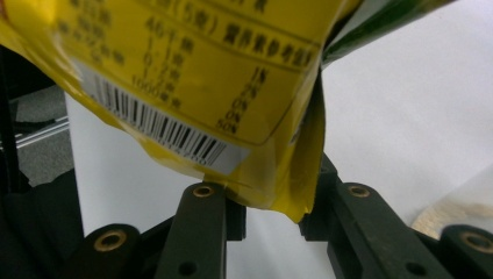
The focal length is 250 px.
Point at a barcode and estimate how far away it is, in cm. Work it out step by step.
Location: (188, 142)
Edges: (82, 85), (237, 164)
Span in pixels = √((237 − 82)² + (164 − 85)²) = 174 px
Actual span ≈ 3.8 cm
Distance from the camera = focal length × actual span / span in pixels = 250 × 3.8 / 174 = 5.5 cm
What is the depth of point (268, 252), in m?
0.136
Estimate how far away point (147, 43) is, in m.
0.043
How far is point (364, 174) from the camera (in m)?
0.156
